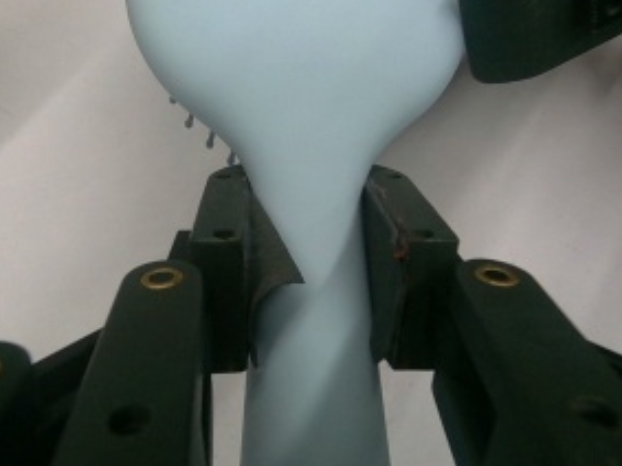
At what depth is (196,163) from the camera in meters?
0.183

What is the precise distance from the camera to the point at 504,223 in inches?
7.24

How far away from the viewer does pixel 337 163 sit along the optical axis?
92mm

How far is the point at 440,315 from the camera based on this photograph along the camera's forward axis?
83 millimetres

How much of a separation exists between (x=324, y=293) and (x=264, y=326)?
1.3cm

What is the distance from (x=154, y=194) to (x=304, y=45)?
0.367 ft

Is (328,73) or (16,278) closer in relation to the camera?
(328,73)

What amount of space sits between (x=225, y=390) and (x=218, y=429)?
1.2 cm

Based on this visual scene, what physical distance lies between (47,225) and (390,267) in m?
0.140

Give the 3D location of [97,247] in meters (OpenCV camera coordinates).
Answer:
(-0.078, 0.005, 0.169)

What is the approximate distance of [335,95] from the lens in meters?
0.088

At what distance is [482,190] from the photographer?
0.188 metres

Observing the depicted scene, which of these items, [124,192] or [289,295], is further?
[124,192]

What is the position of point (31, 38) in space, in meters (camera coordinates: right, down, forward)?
(-0.121, -0.084, 0.198)

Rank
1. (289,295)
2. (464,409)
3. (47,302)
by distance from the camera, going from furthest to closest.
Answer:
1. (47,302)
2. (289,295)
3. (464,409)

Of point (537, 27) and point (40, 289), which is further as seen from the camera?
point (40, 289)

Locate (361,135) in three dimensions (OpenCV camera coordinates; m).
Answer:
(0.009, -0.018, 0.091)

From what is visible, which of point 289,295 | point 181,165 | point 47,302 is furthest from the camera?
point 181,165

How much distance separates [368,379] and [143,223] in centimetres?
11.4

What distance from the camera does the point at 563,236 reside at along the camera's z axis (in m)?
0.184

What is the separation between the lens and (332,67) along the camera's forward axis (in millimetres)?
86

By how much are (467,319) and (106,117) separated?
16.7cm

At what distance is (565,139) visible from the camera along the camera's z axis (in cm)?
19.9
